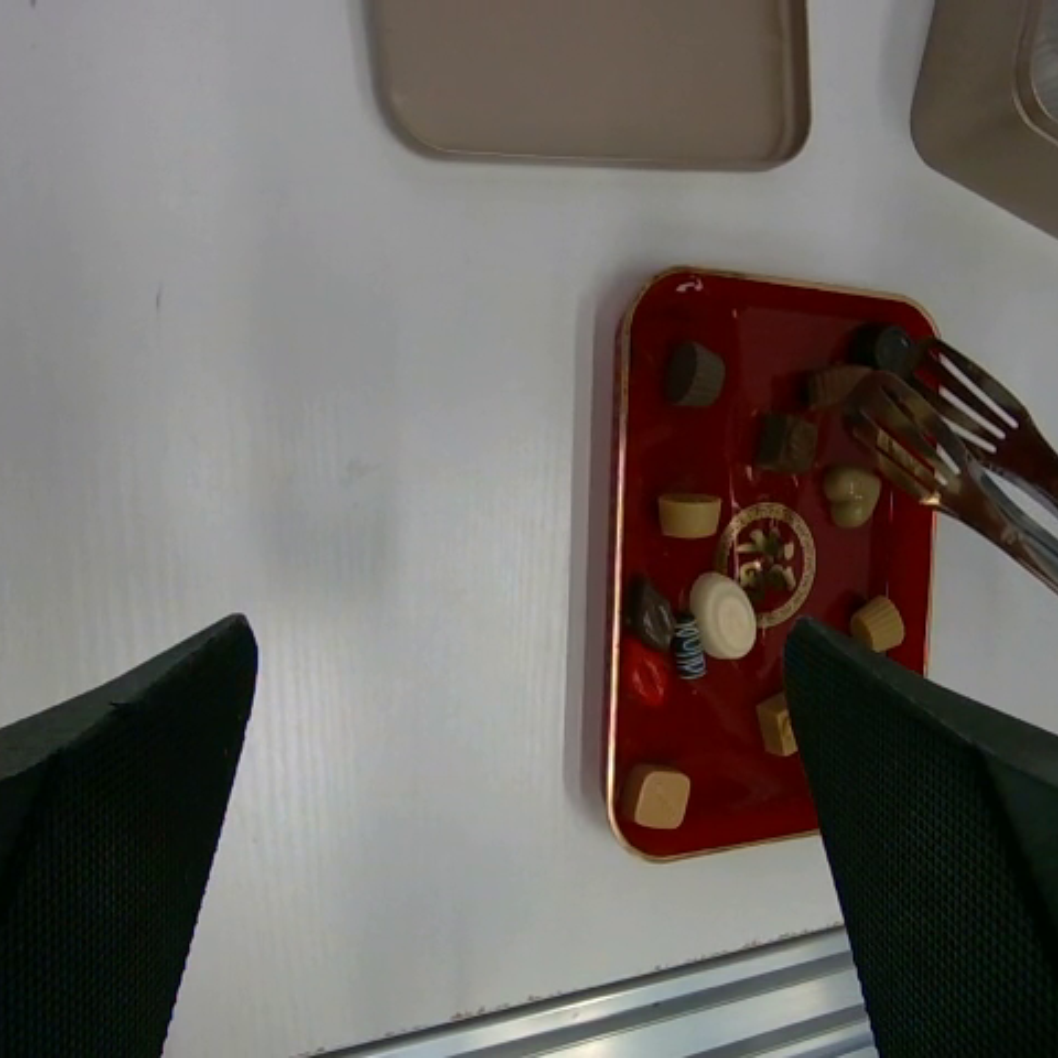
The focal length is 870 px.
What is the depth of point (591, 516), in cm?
34.7
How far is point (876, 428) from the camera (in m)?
0.38
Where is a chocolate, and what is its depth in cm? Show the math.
Location: (695, 373)
Edge pixels: (694, 342), (694, 406)
Size in pixels = 406 - 342 = 64 px
Real size ~ 2.5 cm
Distance from the camera = focal length * real size / size in pixels = 870 * 2.5 / 64 = 34.0 cm
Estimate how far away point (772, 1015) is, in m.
0.40
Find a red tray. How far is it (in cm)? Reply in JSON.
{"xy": [772, 329], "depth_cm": 37.3}
